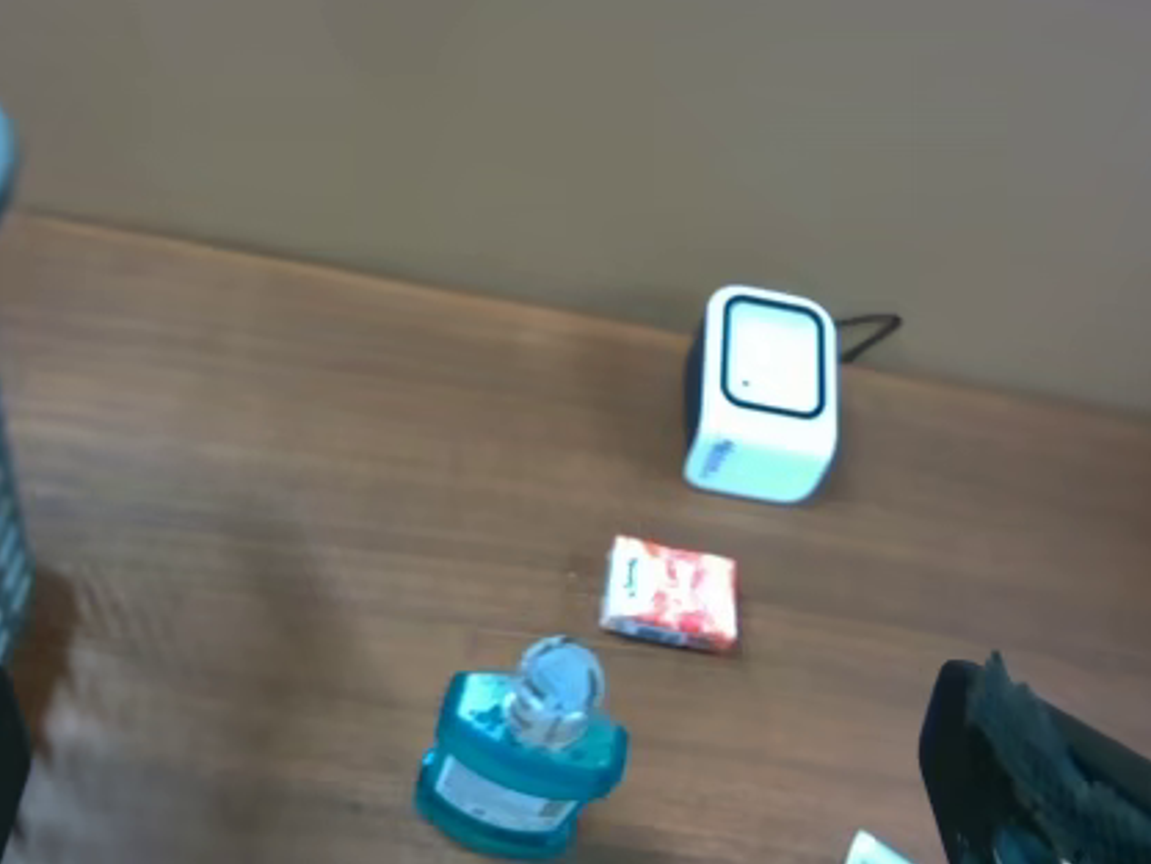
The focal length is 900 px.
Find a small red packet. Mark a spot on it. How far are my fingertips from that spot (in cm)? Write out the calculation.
Where the fingertips would meet: at (471, 713), depth ≈ 9.5 cm
Small red packet: at (672, 586), depth ≈ 52.0 cm
Ahead = object depth − fingertip depth = 52.0 − 9.5 = 42.5 cm
Right of the fingertips ≈ 11.2 cm
Down from the fingertips ≈ 7.7 cm
Total distance = √(ahead² + right² + down²) = √(42.5² + 11.2² + 7.7²) = 44.6 cm
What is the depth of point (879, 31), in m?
0.532
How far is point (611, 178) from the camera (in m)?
0.628
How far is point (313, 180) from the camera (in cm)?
65.7
